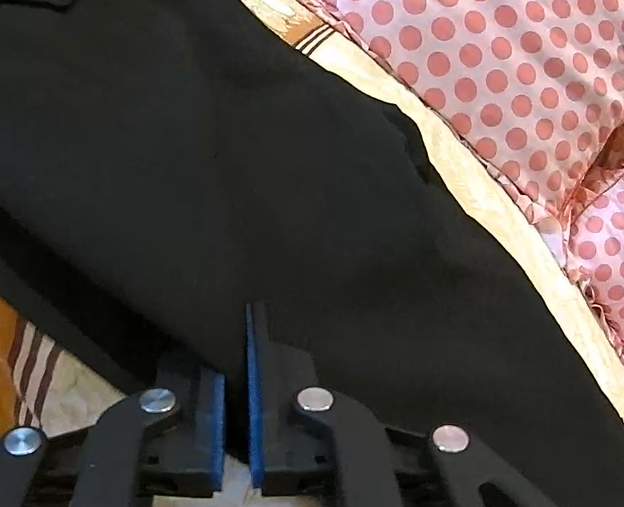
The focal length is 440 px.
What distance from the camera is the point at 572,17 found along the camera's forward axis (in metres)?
0.419

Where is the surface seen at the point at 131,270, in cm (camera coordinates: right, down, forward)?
(-4.0, 0.4, 9.2)

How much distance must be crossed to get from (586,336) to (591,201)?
0.742ft

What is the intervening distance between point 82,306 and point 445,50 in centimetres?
47.9

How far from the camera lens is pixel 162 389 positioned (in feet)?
0.252

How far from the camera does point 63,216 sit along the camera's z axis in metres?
0.088

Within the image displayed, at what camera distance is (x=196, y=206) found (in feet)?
0.388

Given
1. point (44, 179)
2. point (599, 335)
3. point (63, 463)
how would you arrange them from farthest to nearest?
1. point (599, 335)
2. point (44, 179)
3. point (63, 463)

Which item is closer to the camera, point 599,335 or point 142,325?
point 142,325

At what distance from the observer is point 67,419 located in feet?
0.382

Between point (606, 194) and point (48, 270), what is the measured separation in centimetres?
69.4

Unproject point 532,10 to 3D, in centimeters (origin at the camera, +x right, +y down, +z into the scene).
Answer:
(28.1, -27.7, 42.0)

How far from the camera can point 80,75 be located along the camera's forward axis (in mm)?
119

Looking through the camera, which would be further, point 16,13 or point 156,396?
point 16,13

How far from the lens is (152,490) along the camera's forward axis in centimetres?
6.0

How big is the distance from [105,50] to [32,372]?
0.117 meters

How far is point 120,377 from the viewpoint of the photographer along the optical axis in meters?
0.094

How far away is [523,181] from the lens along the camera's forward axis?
1.656ft

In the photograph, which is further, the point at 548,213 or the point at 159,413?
the point at 548,213

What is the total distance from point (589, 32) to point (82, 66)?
576 mm

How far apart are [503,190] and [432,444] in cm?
49.6

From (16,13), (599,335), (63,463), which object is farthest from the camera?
(599,335)

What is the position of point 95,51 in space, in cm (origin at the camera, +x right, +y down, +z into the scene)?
(-7.7, -7.3, 13.2)
